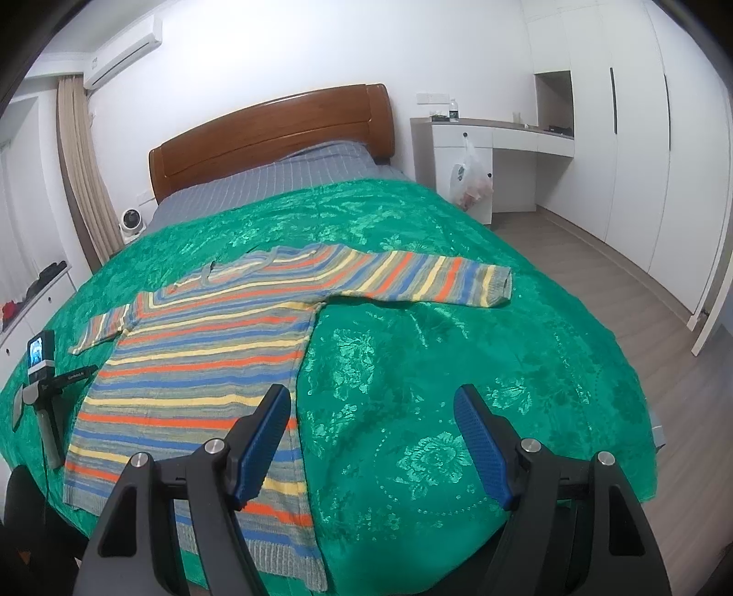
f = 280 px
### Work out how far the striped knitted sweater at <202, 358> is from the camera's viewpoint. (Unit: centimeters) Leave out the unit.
29.1

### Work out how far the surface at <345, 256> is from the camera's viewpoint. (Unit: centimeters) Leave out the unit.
45.8

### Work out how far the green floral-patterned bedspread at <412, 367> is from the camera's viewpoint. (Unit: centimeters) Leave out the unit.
25.8

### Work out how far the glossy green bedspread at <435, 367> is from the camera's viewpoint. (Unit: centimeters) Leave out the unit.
25.4

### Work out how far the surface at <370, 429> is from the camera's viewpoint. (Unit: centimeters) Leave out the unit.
21.1

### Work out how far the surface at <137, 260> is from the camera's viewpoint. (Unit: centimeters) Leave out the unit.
76.8

